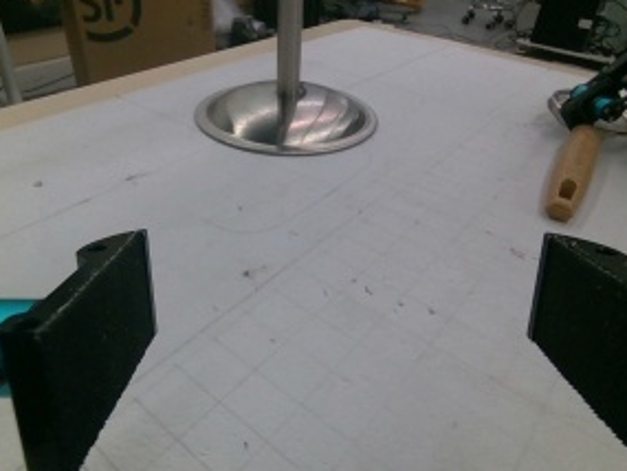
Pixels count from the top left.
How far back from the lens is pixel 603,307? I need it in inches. 3.2
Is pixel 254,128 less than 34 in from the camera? yep
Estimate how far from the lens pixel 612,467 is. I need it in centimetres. 16.6
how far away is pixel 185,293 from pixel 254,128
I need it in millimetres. 182
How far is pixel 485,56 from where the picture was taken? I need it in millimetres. 648
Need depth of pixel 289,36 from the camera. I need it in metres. 0.359
